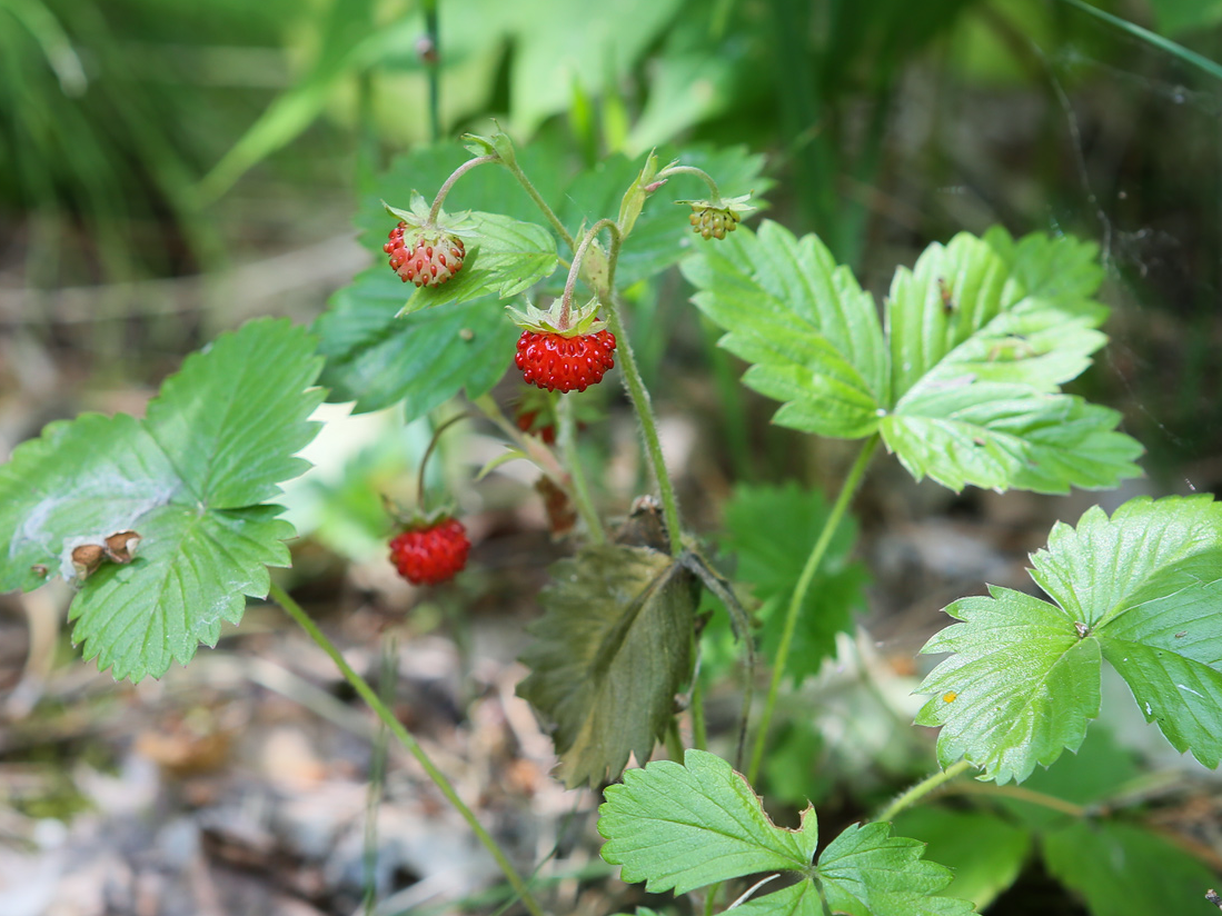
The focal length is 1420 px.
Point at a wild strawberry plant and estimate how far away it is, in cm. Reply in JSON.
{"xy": [644, 570], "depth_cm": 18.1}
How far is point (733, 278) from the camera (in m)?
0.189
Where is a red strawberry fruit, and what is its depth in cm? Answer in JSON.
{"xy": [564, 349], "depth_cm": 15.4}
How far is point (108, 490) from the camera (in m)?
0.190
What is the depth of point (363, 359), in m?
0.196
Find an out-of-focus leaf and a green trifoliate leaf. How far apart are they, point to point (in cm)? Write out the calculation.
Out-of-focus leaf: at (160, 500), depth ≈ 18.7 cm
Green trifoliate leaf: at (1153, 640), depth ≈ 16.5 cm
Gap across the image ≈ 12.4 cm
Depth gap = 18.7 - 16.5 = 2.2 cm
Distance = √(gap across the image² + depth gap²) = √(12.4² + 2.2²) = 12.6 cm
